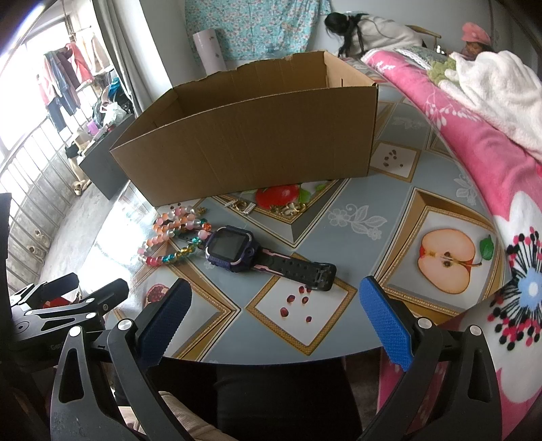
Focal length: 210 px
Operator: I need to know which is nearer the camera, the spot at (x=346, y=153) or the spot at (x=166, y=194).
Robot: The spot at (x=346, y=153)
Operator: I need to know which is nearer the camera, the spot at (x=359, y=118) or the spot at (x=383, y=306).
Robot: The spot at (x=383, y=306)
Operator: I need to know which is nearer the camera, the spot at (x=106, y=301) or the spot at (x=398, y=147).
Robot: The spot at (x=106, y=301)
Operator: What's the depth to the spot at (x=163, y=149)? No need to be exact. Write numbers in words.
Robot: One hundred eighty-seven millimetres
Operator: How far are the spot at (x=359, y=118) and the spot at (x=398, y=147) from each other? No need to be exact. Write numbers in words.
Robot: One hundred nineteen millimetres
